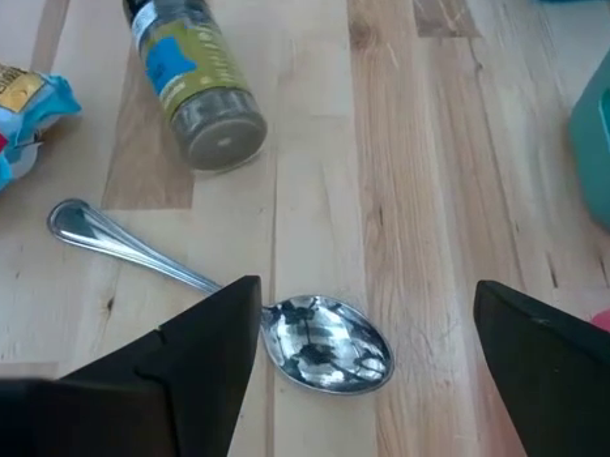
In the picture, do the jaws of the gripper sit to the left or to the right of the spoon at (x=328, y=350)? right
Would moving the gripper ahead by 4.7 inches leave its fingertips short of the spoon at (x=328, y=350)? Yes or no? No
